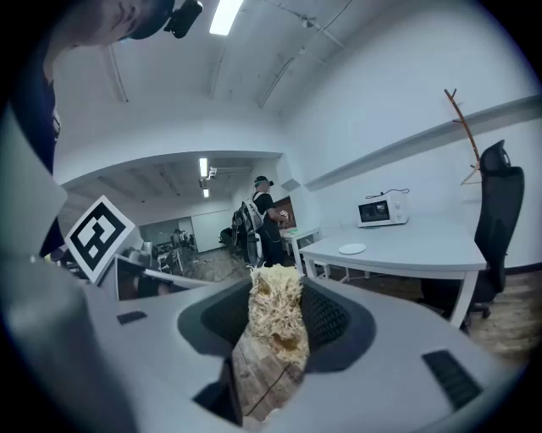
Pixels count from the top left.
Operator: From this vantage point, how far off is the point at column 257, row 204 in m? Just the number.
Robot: 1.59
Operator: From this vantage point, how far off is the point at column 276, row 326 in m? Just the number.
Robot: 0.08
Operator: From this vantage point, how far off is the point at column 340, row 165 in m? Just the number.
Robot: 1.48
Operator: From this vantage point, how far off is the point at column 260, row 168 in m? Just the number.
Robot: 3.51
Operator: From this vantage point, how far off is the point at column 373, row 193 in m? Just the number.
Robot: 1.29
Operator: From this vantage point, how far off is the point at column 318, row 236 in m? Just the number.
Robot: 1.88
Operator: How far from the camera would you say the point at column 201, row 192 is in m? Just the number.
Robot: 5.70
